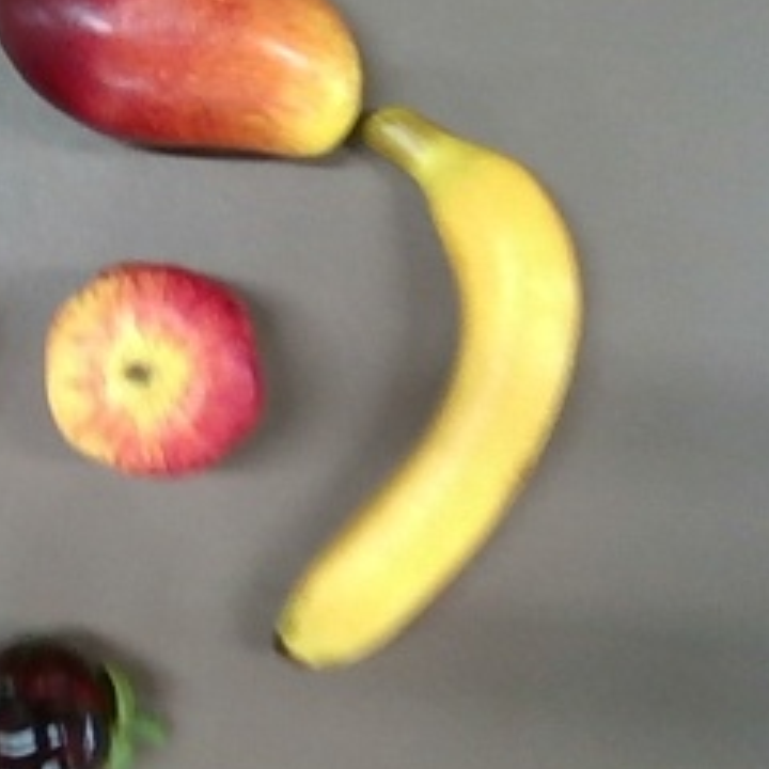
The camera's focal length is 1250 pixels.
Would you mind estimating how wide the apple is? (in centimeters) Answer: 6.6 cm
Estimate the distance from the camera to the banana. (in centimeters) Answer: 40.2 cm
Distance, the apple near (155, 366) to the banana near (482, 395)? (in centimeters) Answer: 10.7 cm
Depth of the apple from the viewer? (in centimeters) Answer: 38.1 cm
